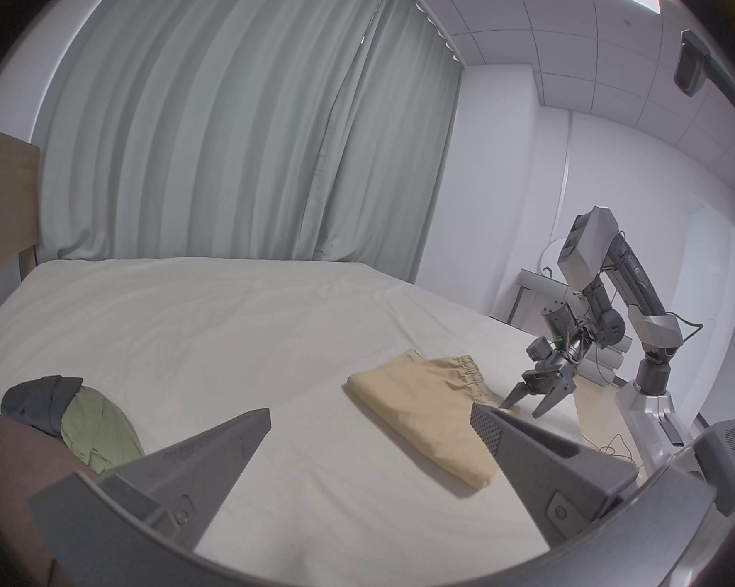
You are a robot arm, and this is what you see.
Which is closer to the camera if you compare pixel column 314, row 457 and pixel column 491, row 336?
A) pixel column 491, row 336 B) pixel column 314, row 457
B
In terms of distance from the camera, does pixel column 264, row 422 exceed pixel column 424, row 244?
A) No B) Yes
A
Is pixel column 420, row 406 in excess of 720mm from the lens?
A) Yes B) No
B
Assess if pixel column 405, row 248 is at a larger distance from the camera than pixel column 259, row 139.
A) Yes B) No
A
